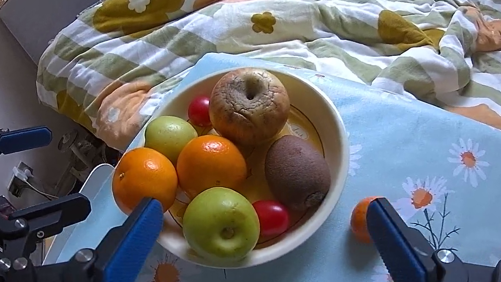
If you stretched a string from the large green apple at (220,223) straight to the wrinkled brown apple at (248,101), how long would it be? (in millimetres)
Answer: 102
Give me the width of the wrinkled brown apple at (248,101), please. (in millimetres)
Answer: 67
